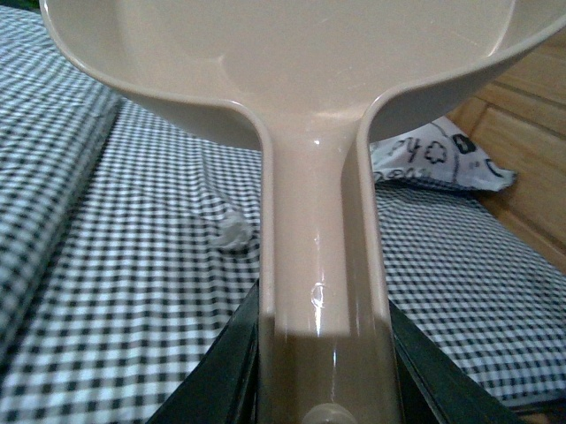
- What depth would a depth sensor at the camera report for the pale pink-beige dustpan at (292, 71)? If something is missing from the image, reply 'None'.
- About 17.1 cm
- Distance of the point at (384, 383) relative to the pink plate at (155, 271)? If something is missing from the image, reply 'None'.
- None
